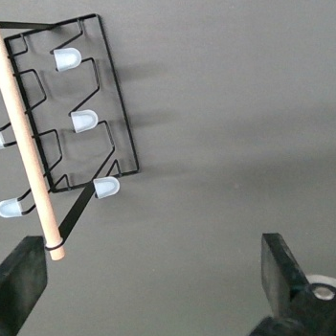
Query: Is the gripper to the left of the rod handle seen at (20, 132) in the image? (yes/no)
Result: no
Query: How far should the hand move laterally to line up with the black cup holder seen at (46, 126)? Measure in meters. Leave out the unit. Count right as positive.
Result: -0.176
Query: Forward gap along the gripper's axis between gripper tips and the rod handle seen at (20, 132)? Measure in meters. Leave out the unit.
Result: 0.182
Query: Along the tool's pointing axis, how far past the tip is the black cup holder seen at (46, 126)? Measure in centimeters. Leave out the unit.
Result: 36.2
